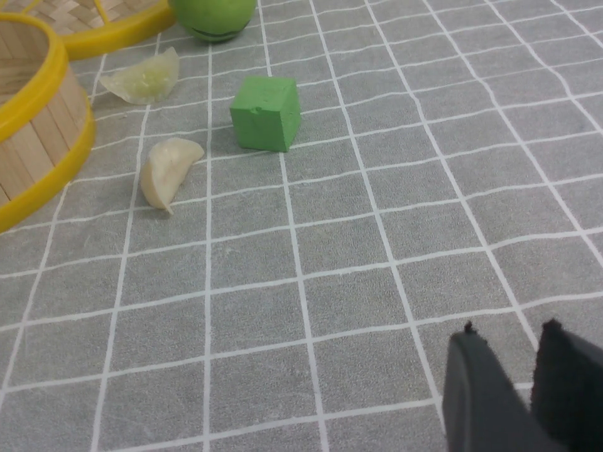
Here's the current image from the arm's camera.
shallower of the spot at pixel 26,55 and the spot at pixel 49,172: the spot at pixel 49,172
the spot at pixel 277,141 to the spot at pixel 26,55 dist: 23.0 cm
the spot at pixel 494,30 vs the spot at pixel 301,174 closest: the spot at pixel 301,174
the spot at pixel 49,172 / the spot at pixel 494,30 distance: 35.5 cm
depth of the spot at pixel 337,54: 47.2 cm
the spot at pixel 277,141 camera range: 37.3 cm
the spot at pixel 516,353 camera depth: 24.8 cm
